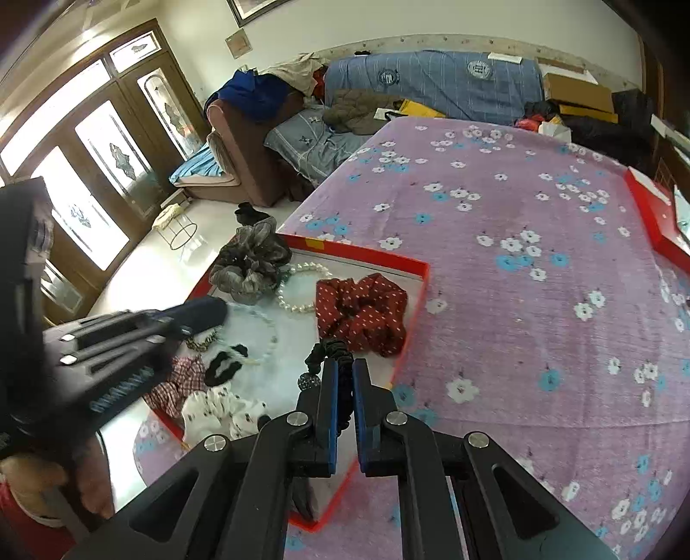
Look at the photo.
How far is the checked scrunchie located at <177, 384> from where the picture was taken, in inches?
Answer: 9.4 inches
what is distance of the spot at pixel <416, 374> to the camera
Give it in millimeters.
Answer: 223 millimeters
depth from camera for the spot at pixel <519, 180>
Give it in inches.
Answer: 12.9 inches
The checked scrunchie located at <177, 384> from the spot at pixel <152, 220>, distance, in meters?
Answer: 3.425 meters
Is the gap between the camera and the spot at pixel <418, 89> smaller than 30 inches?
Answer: no
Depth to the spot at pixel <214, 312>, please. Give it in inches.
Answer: 6.2 inches
